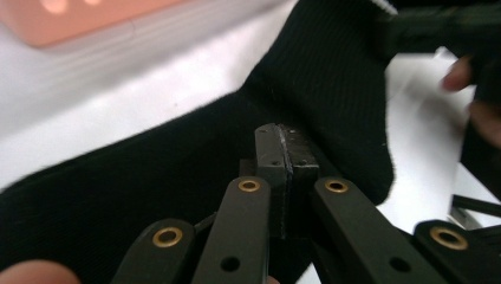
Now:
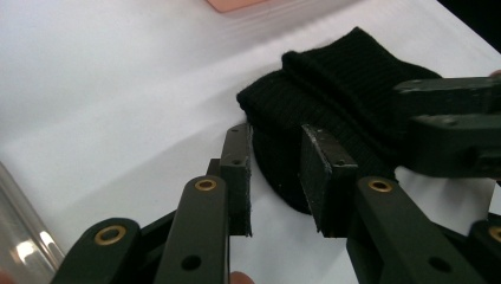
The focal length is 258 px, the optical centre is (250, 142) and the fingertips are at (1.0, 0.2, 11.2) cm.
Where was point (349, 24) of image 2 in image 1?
[262, 38]
